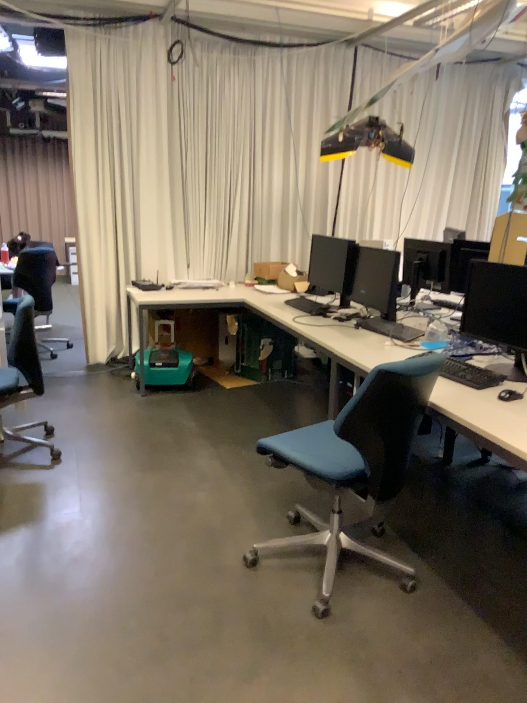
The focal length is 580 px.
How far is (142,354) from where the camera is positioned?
180 inches

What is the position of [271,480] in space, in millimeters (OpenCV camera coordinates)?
(39, 709, 3143)

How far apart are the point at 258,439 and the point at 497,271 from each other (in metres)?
1.38

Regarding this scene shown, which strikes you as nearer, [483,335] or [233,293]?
[483,335]

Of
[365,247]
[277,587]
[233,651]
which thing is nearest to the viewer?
[233,651]

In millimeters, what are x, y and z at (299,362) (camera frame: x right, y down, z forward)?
(283, 107, 4762)

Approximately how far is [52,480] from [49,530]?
1.56 ft

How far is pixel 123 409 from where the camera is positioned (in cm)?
407

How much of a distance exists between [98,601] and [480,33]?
3770mm

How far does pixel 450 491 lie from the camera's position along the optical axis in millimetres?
3039

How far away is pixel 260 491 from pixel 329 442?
721 millimetres

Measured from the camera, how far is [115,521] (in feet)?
8.74

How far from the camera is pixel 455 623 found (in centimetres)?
209

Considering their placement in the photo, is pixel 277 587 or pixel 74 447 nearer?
pixel 277 587

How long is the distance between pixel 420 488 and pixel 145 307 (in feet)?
8.74

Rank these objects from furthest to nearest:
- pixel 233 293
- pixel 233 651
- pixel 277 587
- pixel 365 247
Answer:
pixel 233 293
pixel 365 247
pixel 277 587
pixel 233 651

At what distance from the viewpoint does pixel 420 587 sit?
7.46 ft

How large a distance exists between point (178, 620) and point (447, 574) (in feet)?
3.59

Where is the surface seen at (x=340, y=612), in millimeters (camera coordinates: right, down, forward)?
(277, 963, 2127)

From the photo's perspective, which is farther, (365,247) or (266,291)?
(266,291)

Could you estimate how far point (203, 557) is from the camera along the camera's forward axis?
242 cm

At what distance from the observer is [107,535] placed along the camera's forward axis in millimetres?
2555

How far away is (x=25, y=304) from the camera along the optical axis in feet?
10.3
